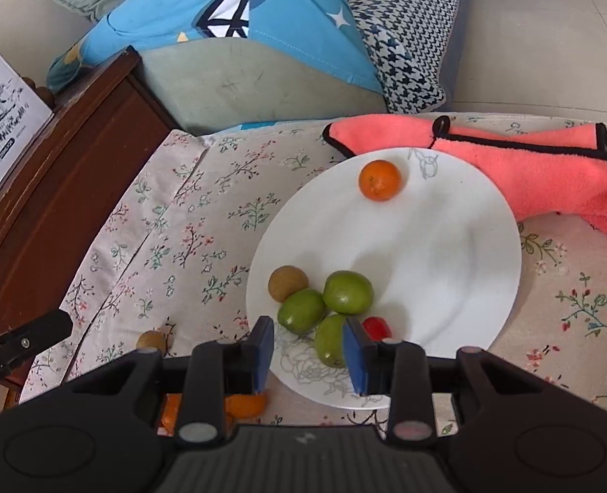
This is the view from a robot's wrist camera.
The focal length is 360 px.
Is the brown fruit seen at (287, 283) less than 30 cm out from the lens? Yep
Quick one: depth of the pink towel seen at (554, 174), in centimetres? 18.9
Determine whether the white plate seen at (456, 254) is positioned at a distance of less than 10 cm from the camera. Nope
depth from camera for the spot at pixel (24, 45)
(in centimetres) 52.1
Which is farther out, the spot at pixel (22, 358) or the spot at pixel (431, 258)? spot at pixel (431, 258)
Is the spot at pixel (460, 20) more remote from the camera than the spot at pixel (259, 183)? Yep
